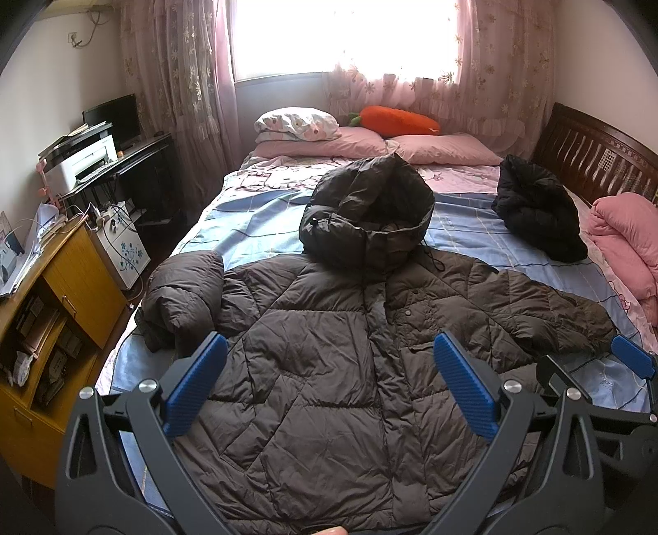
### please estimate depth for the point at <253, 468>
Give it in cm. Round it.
24 cm

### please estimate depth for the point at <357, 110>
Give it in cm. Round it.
134 cm

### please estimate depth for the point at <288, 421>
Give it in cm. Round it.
30 cm

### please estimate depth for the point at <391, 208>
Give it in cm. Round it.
63 cm

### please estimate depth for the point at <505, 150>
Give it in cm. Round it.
135 cm

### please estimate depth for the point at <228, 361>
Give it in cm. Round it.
37 cm

